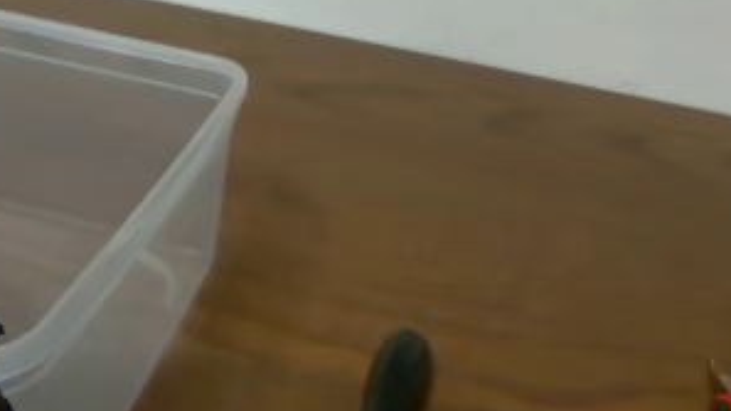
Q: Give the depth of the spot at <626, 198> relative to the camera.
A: 480 mm
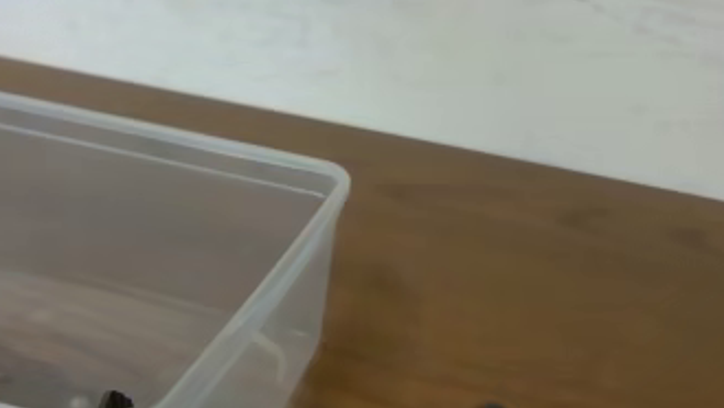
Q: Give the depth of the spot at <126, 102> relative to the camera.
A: 653 mm
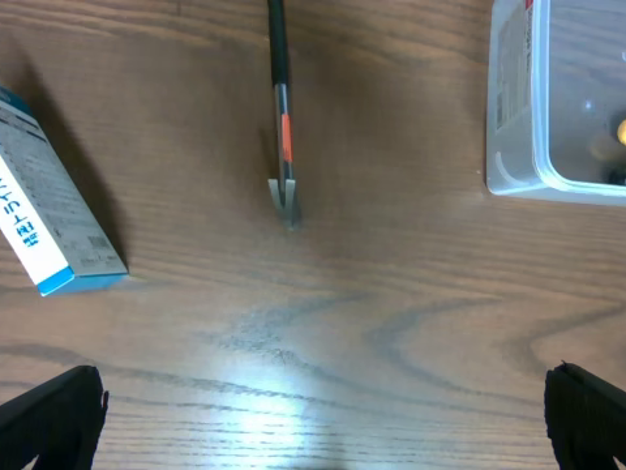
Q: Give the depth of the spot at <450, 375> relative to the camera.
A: 315 mm
